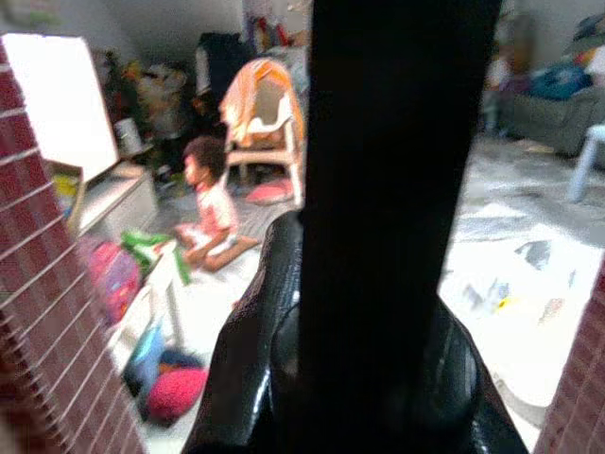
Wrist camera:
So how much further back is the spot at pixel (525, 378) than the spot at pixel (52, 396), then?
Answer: 0.522 m.
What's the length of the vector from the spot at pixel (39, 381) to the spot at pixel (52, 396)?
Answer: 0.034 m.
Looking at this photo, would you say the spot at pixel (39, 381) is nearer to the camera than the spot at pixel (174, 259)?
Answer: Yes.
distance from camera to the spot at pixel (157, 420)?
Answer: 0.988 m.
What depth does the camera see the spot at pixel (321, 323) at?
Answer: 0.058 m.
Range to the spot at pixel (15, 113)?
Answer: 0.452 m.
